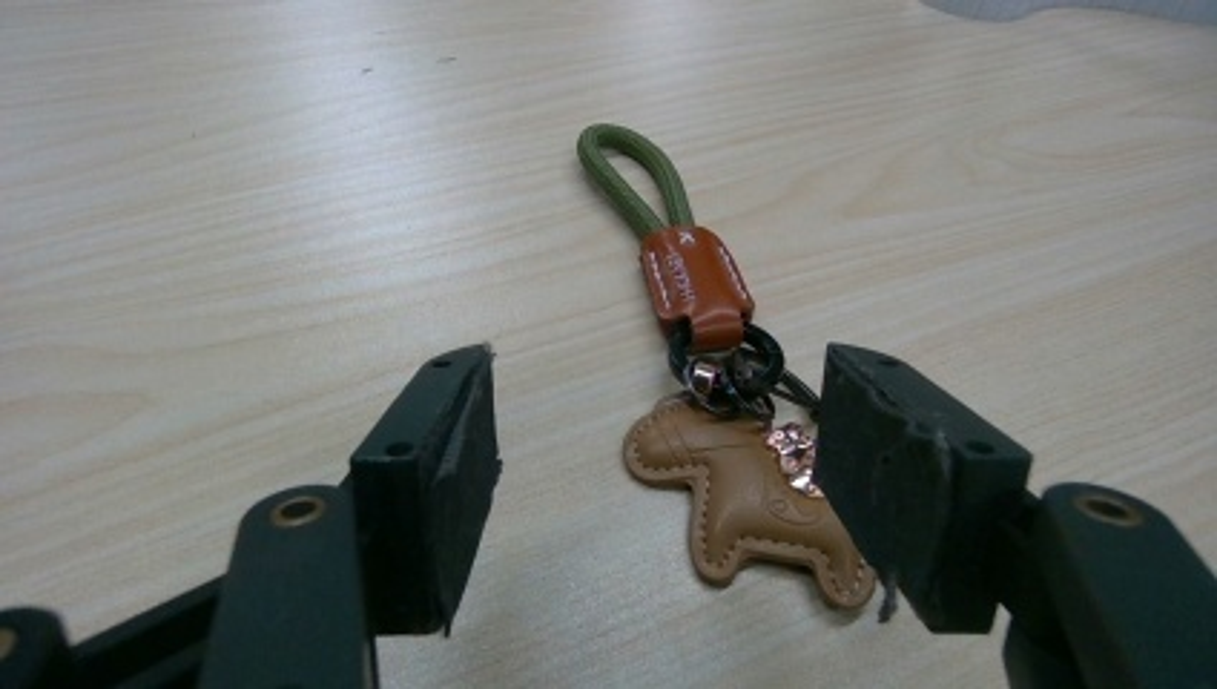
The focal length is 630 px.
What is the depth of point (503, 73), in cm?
25.5
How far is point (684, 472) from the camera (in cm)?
13.0
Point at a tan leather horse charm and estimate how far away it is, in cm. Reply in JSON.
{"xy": [698, 452], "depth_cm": 13.1}
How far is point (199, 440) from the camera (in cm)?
13.4
